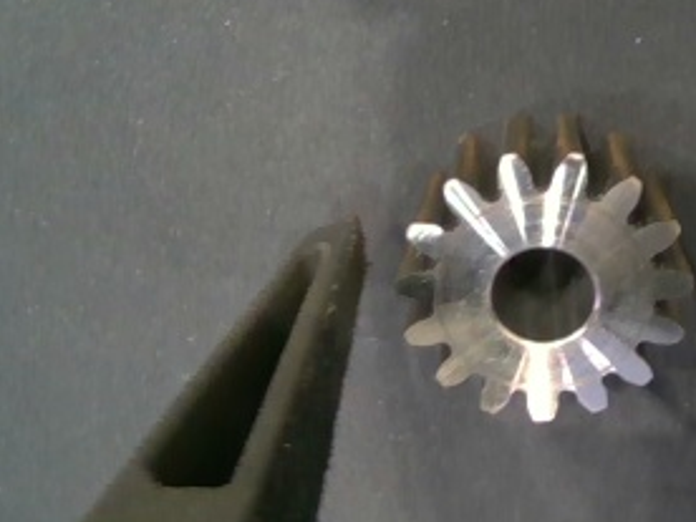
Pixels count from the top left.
Between the surface at (503,336) and the surface at (162,505), the one lying at greater depth is the surface at (503,336).
Between the surface at (64,331) and the surface at (351,142), the one lying at greater depth is the surface at (64,331).
Between the surface at (319,87) and the surface at (152,291), the one lying at greater depth is the surface at (152,291).
The distance between the lens and the surface at (59,490) is 175 mm.
The straight-line distance between the surface at (59,490) and the surface at (162,505) is 106 mm.
The real-world distance between the surface at (152,291) and the surface at (351,142) is approximately 46 mm.
